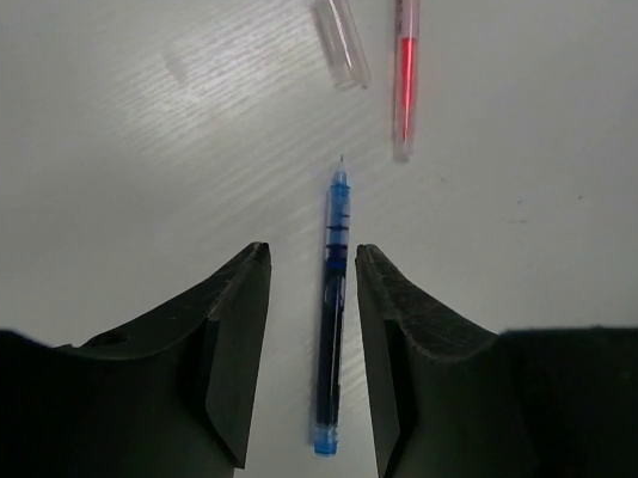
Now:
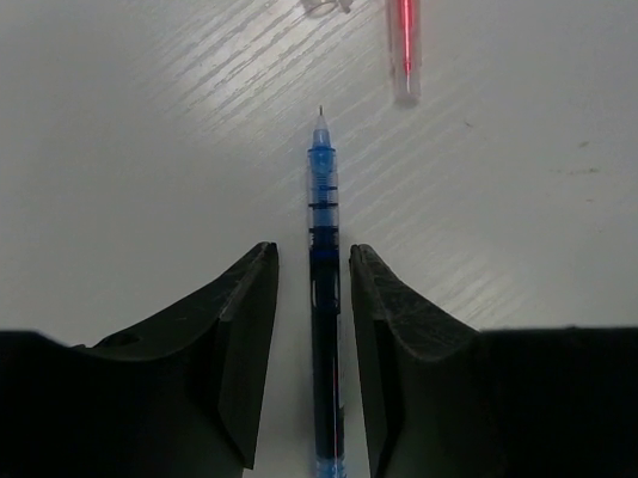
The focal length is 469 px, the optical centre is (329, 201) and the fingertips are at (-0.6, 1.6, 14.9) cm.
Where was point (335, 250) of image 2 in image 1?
[344, 262]
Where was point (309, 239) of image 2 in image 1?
[324, 253]
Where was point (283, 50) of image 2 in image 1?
[314, 111]
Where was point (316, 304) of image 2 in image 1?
[327, 303]
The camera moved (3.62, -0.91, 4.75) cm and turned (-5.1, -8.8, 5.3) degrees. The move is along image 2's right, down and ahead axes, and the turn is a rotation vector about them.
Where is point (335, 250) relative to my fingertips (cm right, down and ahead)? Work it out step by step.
Match in image 1: (344, 262)
Lens distortion: small
Corrected for the turn = (344, 262) rotated by (5.1, 8.8, -5.3) degrees = (420, 216)
Shift in x = 420 - 335 = 85 px
Pixels from centre = 420 - 329 = 91 px
Depth = (focal length * move right - pixels from centre * move ahead) / shift = (469 * 3.62 - 91 * 4.75) / 85 = (1697.78 - 432.25) / 85 = 1265.53 / 85 = 14.9 cm
Right of the camera = (x - centre x) * depth / focal length = (335 - 329) * 14.9 / 469 = 0.2 cm
Down from the camera = (y - centre y) * depth / focal length = (250 - 201) * 14.9 / 469 = 1.6 cm
From the fingertips = (right, down, depth) - fingertips = (0.2, 1.6, 14.9) - (-0.6, 1.6, 14.9) = (0.8, 0.0, 0.0) cm
Is that point where the fingertips would close? yes
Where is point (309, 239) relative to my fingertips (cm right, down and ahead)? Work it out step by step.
Match in image 1: (324, 253)
Lens distortion: small
Corrected for the turn = (324, 253) rotated by (5.1, 8.8, -5.3) degrees = (399, 208)
Shift in x = 399 - 309 = 90 px
Pixels from centre = 399 - 329 = 70 px
Depth = (focal length * move right - pixels from centre * move ahead) / shift = (469 * 3.62 - 70 * 4.75) / 90 = (1697.78 - 332.5) / 90 = 1365.28 / 90 = 15.2 cm
Right of the camera = (x - centre x) * depth / focal length = (309 - 329) * 15.2 / 469 = -0.6 cm
Down from the camera = (y - centre y) * depth / focal length = (239 - 201) * 15.2 / 469 = 1.2 cm
From the fingertips = (right, down, depth) - fingertips = (-0.6, 1.2, 15.2) - (-0.6, 1.6, 14.9) = (0.0, -0.4, 0.3) cm
Is that point where the fingertips would close? yes
